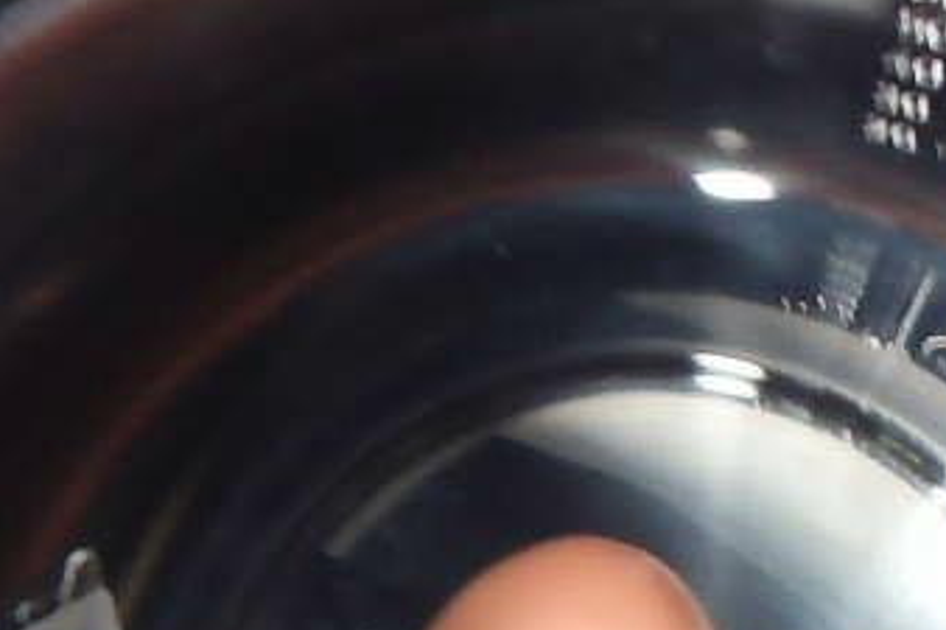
The steamer @ (x=846, y=239), left of the hand or right of it? right
How far forward, along the gripper's axis, is the steamer @ (x=846, y=239) from the tips of the jaws? Report lengths in millimetres. approximately 47 millimetres
Tell me the up/down offset of the steamer @ (x=846, y=239) relative to the end effector's line of sight in the wrist image. Report lengths in millimetres. 25 millimetres up
